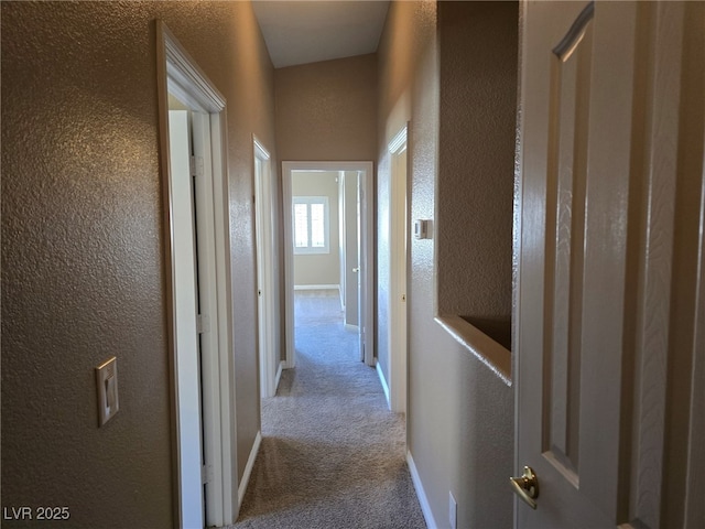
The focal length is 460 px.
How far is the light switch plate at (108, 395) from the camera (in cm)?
95.4
